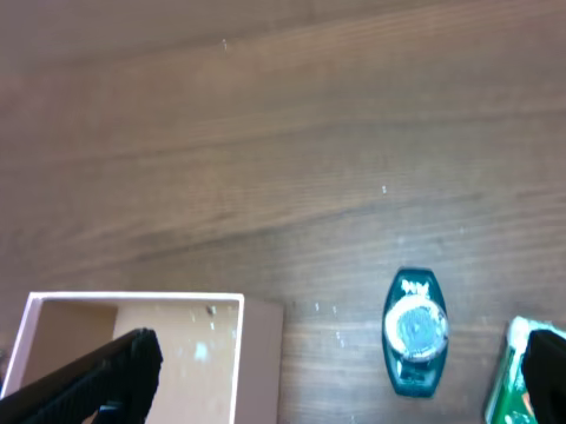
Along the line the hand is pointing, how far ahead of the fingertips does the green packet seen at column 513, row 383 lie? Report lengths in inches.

Looks like 5.6 inches.

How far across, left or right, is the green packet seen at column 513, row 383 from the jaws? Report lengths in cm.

Something like 13.7 centimeters to the right.

